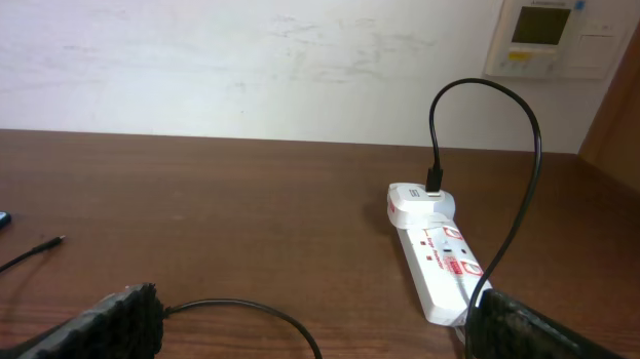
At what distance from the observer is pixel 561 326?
0.068 metres

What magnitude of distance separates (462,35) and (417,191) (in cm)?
32.6

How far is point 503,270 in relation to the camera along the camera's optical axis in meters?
0.356

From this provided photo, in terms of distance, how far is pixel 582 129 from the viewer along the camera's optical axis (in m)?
0.625

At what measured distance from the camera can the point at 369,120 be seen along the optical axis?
60.9 centimetres

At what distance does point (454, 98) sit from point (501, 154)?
14.7cm

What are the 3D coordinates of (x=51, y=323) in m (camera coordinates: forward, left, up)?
(0.270, 0.219, -0.118)

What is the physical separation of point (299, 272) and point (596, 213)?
0.435 meters

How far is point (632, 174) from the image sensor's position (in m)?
0.550

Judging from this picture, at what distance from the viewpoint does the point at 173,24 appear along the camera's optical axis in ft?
1.708

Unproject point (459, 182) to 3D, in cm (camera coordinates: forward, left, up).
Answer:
(52.4, -22.0, -0.4)

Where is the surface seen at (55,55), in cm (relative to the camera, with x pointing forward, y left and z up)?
(53.8, 43.0, 20.2)

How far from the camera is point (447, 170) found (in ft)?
1.830

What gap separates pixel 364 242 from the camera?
38.2 cm

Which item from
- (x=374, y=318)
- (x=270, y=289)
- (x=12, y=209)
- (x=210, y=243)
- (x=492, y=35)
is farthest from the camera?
(x=492, y=35)

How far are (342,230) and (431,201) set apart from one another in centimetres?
10.9

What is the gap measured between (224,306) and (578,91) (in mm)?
676

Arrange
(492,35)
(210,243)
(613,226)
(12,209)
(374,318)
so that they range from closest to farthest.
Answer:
(374,318), (210,243), (12,209), (613,226), (492,35)

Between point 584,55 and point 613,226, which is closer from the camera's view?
point 613,226

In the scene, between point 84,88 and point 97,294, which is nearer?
point 97,294

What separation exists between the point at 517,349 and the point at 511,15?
1.922 feet

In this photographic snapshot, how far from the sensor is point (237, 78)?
56.6cm

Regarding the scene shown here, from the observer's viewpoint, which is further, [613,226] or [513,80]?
[513,80]
